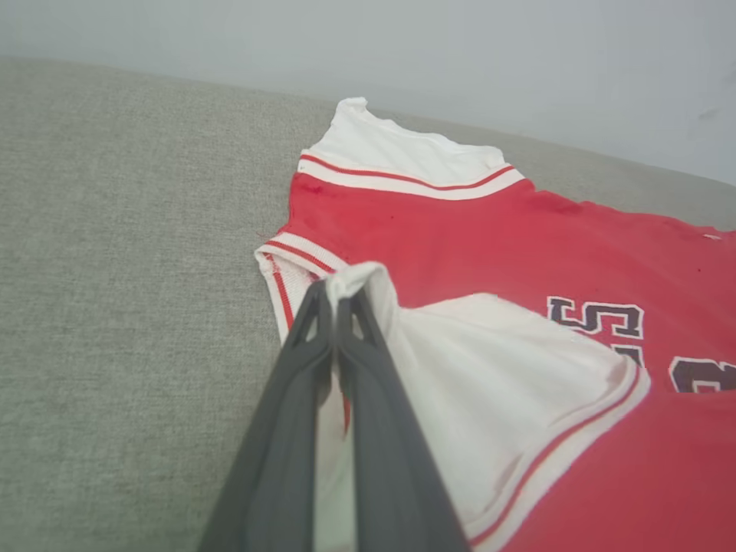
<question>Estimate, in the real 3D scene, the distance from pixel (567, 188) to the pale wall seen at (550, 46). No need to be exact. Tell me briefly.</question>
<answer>30 centimeters</answer>
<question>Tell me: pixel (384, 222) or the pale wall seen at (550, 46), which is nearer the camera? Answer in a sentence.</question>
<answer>The closer one is pixel (384, 222).</answer>
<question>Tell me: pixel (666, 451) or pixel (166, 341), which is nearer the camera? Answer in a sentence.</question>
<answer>That's pixel (166, 341).</answer>
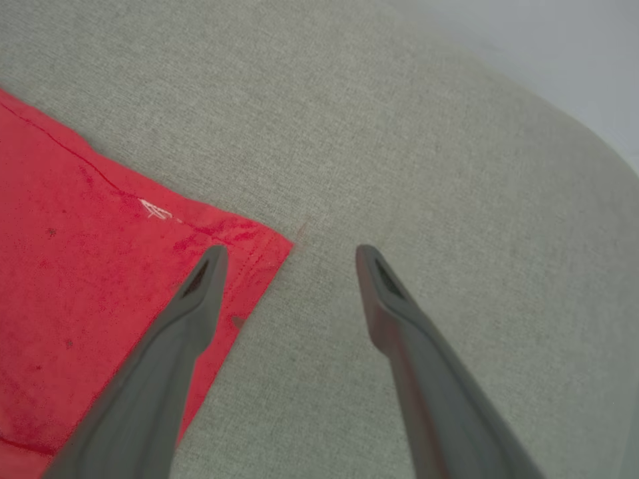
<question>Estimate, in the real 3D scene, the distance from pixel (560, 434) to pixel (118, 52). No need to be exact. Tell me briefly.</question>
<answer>39 centimeters</answer>
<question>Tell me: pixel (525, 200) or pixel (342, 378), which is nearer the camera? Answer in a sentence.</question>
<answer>The closer one is pixel (342, 378).</answer>
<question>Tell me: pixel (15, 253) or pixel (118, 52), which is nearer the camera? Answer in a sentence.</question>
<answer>That's pixel (15, 253).</answer>
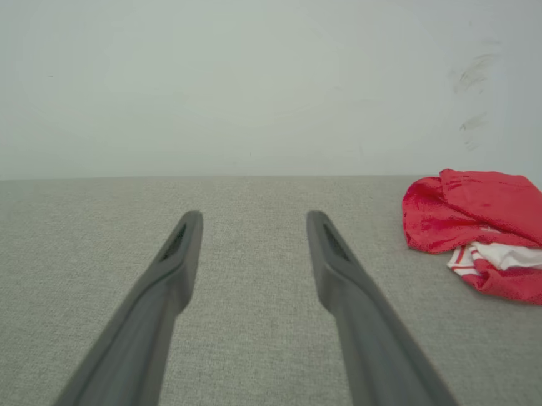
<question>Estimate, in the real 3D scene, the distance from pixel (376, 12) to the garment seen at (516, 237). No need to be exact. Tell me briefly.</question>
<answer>44 centimeters</answer>
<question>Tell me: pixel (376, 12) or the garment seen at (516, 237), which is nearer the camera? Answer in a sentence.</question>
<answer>The closer one is the garment seen at (516, 237).</answer>
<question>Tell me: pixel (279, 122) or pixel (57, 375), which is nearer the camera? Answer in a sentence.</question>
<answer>That's pixel (57, 375).</answer>
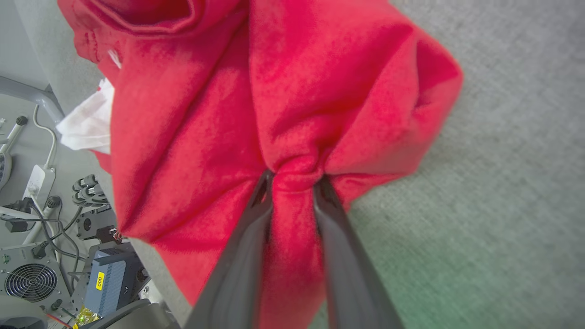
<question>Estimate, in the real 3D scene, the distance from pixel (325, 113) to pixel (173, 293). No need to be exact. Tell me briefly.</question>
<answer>14 centimeters</answer>
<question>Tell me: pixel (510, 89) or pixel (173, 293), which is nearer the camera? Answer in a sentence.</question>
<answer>That's pixel (510, 89).</answer>
